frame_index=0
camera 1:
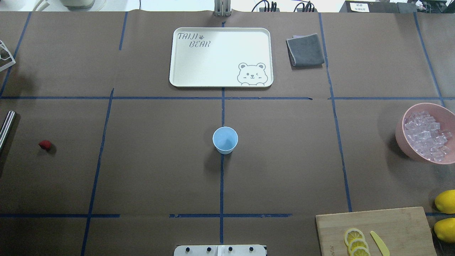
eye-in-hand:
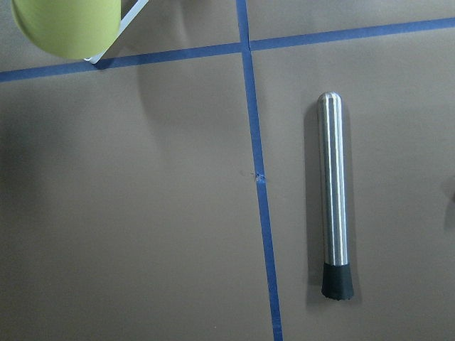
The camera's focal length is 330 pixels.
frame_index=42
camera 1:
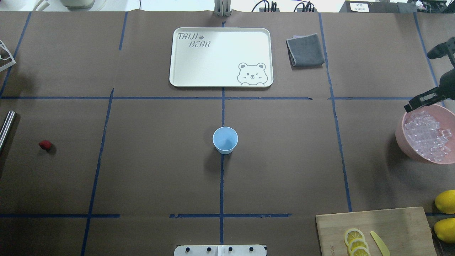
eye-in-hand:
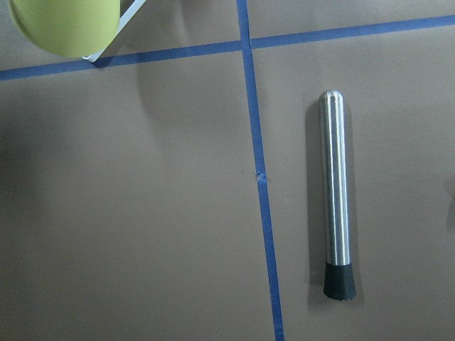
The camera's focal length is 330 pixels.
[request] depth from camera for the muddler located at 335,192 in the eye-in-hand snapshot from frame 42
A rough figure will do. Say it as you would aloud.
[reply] Thirteen inches.
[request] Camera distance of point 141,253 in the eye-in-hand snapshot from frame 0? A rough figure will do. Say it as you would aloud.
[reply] Fourteen inches.
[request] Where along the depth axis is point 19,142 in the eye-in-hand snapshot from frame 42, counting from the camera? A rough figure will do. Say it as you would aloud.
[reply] Thirteen inches.
